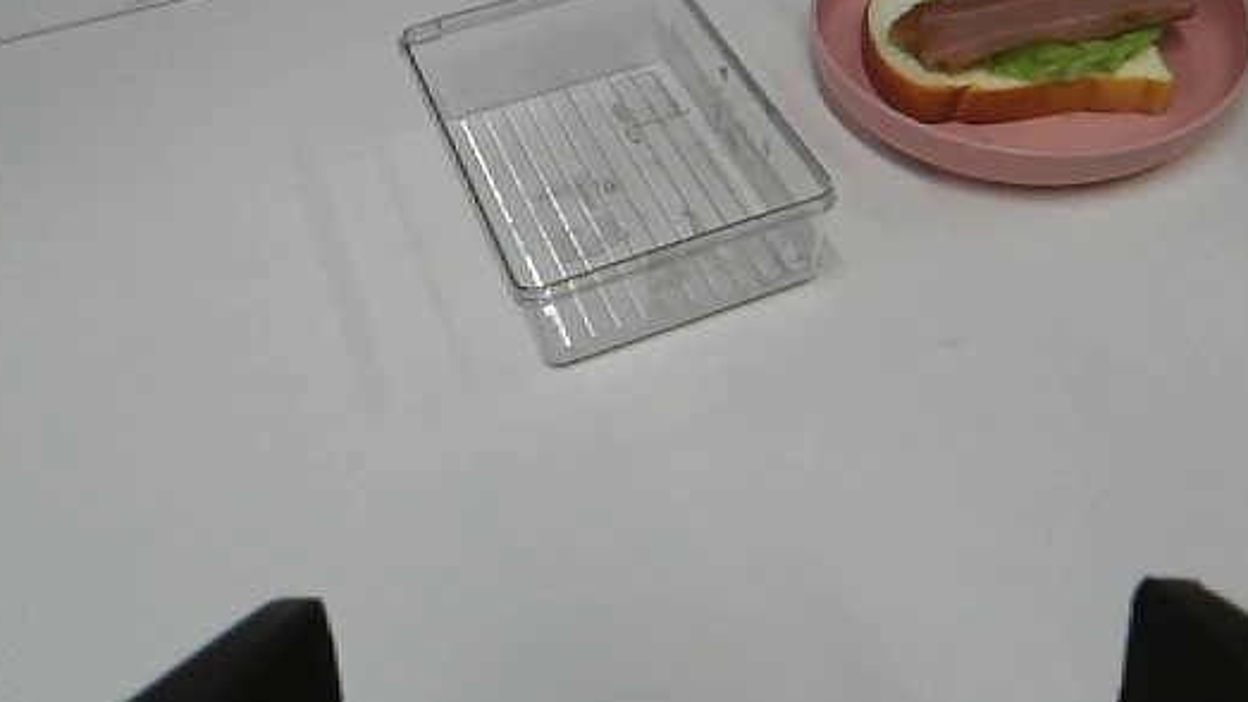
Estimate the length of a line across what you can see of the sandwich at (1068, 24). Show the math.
Physical size: about 15.3 cm
Endpoints: (861, 35), (1187, 18)
Size in the image = sqrt((1187 - 861)^2 + (35 - 18)^2) = 326 px
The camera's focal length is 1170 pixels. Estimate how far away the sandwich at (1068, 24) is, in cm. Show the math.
Distance from the camera = focal length * physical size / size in the image = 1170 * 15.3 / 326 = 54.9 cm
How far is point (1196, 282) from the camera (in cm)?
48.8
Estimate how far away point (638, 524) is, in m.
0.418
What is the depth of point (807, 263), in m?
0.489
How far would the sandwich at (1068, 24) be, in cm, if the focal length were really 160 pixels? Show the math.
Distance from the camera = focal length * physical size / size in the image = 160 * 15.3 / 326 = 7.5 cm
